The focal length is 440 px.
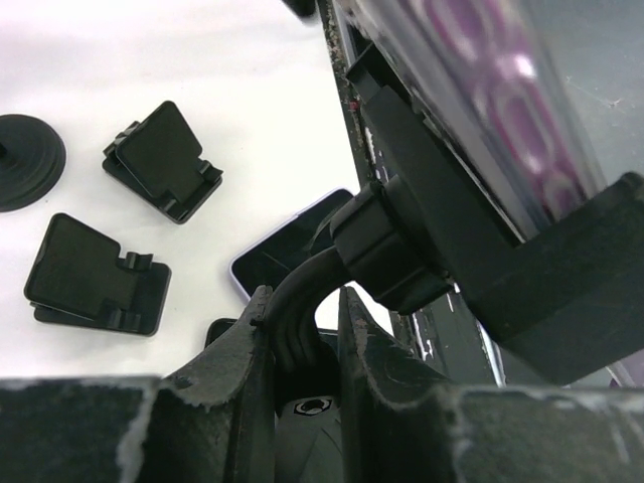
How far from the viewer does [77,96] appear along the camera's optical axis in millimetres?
493

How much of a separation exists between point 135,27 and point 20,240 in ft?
0.96

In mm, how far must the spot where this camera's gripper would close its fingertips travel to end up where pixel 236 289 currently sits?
281

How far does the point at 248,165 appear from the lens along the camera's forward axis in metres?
0.47

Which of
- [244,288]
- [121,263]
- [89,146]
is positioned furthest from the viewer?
[89,146]

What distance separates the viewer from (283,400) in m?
0.12

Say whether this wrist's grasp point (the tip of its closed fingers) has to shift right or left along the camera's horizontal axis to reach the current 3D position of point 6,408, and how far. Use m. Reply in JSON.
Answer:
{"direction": "left", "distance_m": 0.021}

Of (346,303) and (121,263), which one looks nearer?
(346,303)

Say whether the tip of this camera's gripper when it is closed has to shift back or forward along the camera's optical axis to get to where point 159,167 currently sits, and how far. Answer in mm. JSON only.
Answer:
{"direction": "forward", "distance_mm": 244}

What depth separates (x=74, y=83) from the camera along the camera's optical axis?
0.50 m

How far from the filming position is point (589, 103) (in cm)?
51.6

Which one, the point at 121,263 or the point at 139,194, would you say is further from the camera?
the point at 139,194

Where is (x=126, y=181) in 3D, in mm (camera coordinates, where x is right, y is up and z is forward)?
(-203, 62, 447)

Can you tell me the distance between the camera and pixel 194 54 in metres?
0.52

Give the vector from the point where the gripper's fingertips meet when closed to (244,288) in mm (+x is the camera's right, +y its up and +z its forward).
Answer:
(-70, -25, 260)

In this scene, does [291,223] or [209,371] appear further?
[291,223]

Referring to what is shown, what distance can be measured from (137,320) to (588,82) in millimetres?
573

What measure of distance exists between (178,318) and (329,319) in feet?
0.47

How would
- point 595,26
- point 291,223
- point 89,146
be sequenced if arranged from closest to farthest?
1. point 291,223
2. point 89,146
3. point 595,26

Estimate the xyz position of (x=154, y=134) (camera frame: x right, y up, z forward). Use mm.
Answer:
(-145, 93, 374)

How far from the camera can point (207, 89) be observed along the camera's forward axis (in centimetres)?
50.4

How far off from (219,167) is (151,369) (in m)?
0.21

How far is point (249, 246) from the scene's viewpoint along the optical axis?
0.43 metres

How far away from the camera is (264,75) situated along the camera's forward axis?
515 mm

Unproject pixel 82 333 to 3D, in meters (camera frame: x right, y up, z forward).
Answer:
(-0.222, -0.085, 0.396)

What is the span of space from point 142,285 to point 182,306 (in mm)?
42

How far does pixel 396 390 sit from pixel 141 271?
36.8 cm
